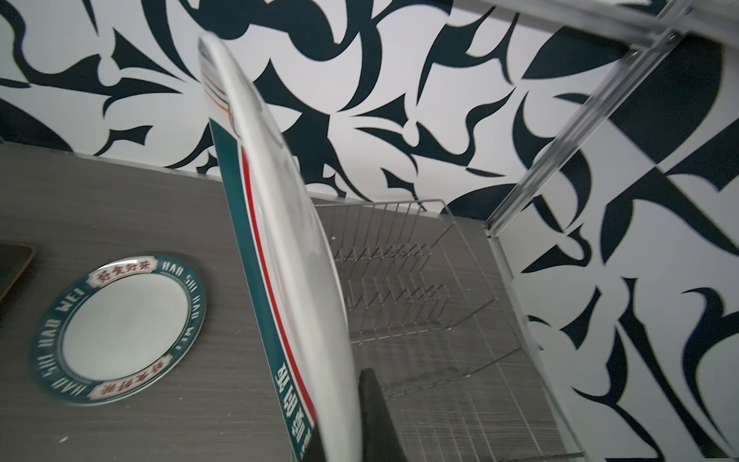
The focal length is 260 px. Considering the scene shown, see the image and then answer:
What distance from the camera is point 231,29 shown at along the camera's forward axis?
0.42 metres

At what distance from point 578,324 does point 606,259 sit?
12.0cm

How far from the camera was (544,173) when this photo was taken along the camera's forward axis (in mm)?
573

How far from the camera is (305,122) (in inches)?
21.11

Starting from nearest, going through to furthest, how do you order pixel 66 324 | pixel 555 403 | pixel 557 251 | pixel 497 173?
pixel 66 324
pixel 555 403
pixel 557 251
pixel 497 173

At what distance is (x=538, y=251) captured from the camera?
582 millimetres

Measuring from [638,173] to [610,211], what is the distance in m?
0.07

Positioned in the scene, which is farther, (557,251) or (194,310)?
(557,251)

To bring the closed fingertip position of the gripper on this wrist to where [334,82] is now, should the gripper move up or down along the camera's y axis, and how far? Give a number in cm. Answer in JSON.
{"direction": "up", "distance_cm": 31.4}

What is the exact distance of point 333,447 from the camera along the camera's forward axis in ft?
0.20

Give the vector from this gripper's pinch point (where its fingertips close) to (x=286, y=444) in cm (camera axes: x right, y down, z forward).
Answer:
(-8.7, 21.3, 25.1)

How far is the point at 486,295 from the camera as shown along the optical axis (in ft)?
1.80

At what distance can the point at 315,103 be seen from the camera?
20.03 inches

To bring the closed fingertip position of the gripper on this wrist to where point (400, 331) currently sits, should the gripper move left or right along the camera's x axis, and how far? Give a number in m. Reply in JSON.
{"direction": "right", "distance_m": 0.086}

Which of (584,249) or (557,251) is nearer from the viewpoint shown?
(584,249)

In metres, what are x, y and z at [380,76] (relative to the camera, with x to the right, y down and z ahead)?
(0.050, -0.269, 0.470)

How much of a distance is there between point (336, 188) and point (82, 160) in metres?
0.55

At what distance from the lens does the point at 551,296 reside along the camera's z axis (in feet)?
1.76

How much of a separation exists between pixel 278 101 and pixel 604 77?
59.5 centimetres

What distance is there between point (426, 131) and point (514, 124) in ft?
0.58

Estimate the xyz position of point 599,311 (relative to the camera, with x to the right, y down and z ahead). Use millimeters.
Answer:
(423, 124, 444)

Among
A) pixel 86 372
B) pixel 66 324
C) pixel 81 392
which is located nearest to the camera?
pixel 81 392

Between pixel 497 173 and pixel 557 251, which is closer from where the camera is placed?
pixel 557 251

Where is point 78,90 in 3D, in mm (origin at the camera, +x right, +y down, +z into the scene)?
(-522, -258, 492)

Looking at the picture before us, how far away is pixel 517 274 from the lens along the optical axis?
633 mm

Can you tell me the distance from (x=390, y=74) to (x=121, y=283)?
557 millimetres

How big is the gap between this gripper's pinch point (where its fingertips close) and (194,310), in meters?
0.40
